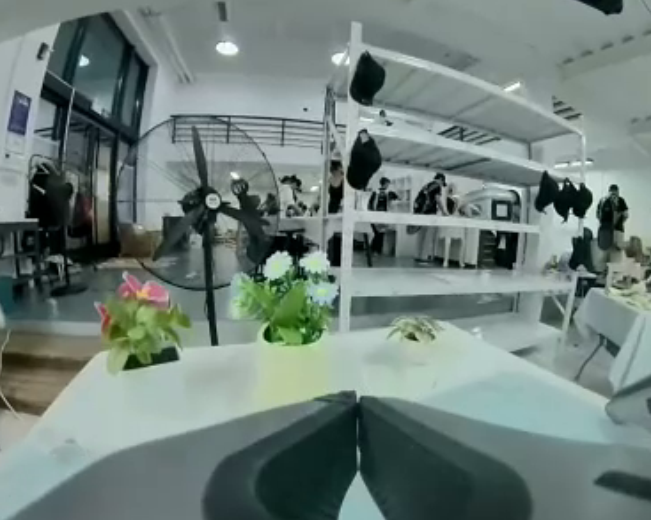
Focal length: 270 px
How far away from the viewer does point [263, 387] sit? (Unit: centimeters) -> That's 30.3 cm.
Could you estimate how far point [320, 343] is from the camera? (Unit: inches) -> It's roughly 12.5 in from the lens.
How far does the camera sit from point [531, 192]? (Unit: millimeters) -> About 2037 mm.
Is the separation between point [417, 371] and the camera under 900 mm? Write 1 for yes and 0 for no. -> 1
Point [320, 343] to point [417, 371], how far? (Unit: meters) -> approx 0.170 m
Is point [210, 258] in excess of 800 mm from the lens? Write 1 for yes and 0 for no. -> 1
